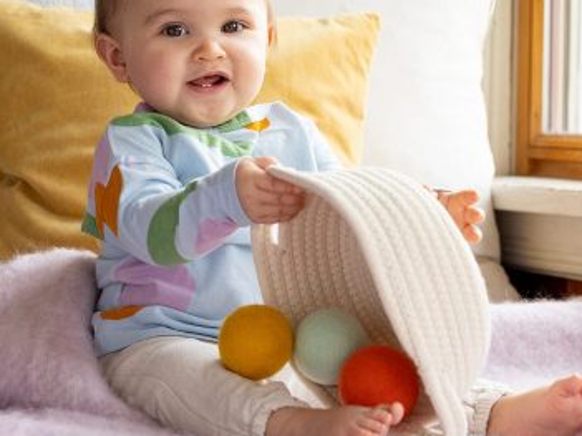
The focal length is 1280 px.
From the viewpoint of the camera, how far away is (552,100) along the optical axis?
2008mm

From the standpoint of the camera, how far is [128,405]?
1143 millimetres

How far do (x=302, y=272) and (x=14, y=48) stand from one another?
0.54 meters

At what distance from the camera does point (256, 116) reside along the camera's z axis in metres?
1.34

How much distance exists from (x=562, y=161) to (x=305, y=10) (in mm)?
491

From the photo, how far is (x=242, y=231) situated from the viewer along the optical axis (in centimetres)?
125

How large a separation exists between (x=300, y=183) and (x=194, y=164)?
25cm

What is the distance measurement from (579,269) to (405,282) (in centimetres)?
88

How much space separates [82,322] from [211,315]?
0.39 feet

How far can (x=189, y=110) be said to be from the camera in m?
1.26

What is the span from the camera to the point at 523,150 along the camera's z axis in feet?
6.66

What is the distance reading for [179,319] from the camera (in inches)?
47.4

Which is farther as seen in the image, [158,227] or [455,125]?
[455,125]

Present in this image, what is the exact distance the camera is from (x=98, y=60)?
150cm

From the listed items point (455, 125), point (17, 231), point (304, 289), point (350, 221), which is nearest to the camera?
point (350, 221)

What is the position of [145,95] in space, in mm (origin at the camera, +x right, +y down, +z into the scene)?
(-142, -120, 1254)

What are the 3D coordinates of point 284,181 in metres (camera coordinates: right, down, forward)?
(-0.01, -0.03, 1.02)

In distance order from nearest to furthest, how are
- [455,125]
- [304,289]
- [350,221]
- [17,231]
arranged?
[350,221] < [304,289] < [17,231] < [455,125]

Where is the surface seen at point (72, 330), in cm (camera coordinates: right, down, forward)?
(-19, 10, 116)

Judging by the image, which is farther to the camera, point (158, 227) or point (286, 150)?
point (286, 150)

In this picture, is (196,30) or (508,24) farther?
(508,24)

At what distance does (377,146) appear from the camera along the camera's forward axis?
1735 mm

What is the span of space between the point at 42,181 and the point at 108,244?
26 cm
